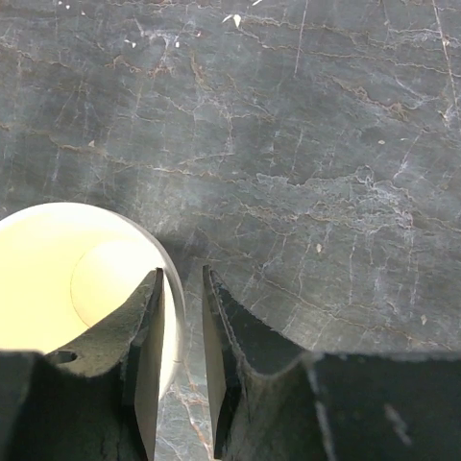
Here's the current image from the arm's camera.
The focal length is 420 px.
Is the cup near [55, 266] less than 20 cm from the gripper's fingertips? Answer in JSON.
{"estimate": true}
